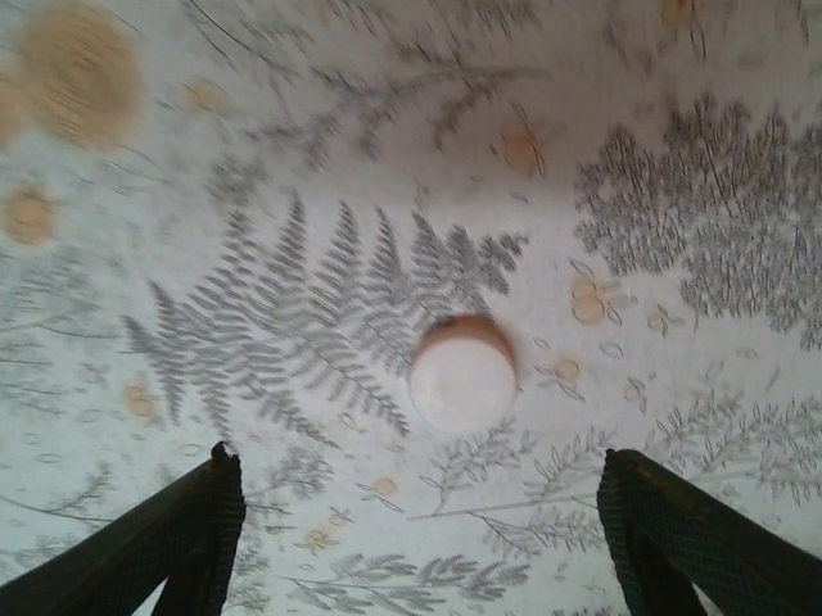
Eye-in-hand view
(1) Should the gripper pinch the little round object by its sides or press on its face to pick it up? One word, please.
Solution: Sides
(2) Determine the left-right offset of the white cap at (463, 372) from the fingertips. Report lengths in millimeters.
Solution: 15 mm right.
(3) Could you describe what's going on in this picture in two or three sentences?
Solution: A camera looks down on a pale surface printed with grey ferns, leafy sprigs and small orange-yellow shapes. A small round object with a pale face and a brownish side sits near the middle. Two dark gripper fingers reach in from the bottom corners.
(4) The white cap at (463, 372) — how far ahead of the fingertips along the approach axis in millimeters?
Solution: 78 mm.
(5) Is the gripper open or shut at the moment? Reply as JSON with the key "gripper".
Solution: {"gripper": "open"}
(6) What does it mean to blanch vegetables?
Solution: Boil briefly, then chill in ice water
